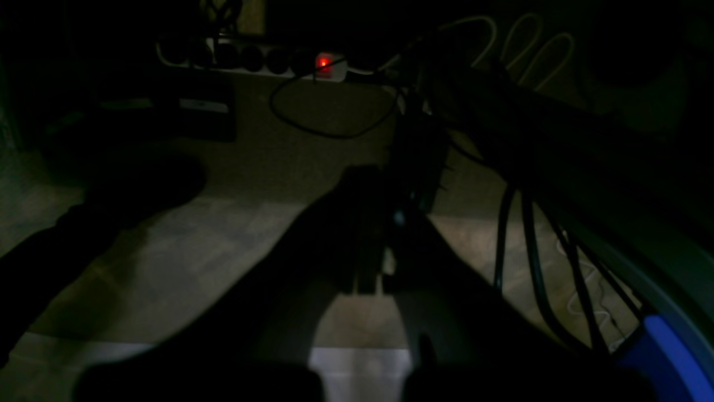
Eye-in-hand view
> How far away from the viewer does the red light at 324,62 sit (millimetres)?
~511 mm
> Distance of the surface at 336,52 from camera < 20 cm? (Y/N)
N
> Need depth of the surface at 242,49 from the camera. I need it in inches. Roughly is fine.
~19 in
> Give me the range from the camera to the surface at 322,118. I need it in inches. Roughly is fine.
~26 in
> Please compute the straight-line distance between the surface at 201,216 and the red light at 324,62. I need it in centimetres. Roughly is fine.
~52 cm
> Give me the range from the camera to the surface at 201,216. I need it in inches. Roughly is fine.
~31 in
